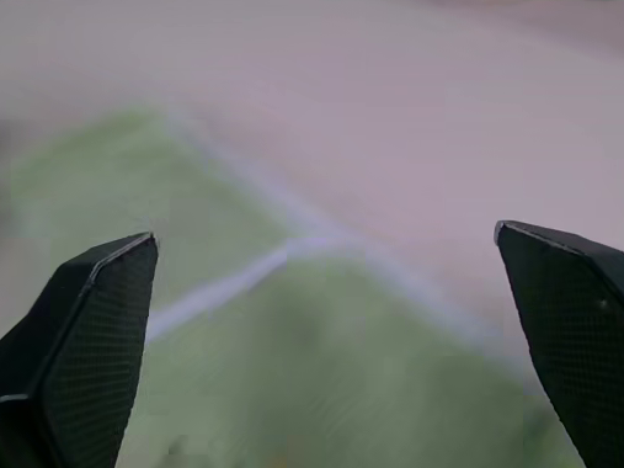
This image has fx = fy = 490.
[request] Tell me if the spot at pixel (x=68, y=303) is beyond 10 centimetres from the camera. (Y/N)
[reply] N
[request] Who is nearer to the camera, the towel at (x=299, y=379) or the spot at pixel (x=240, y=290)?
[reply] The towel at (x=299, y=379)
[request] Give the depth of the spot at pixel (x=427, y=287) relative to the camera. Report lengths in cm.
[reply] 19.9 centimetres
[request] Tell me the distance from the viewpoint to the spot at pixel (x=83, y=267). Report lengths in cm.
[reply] 7.3 centimetres
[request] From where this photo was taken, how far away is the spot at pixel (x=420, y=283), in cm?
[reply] 20.1 centimetres
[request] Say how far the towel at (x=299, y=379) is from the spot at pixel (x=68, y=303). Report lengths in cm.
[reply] 11.5 centimetres
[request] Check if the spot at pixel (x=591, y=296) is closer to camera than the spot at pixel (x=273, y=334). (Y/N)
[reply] Y
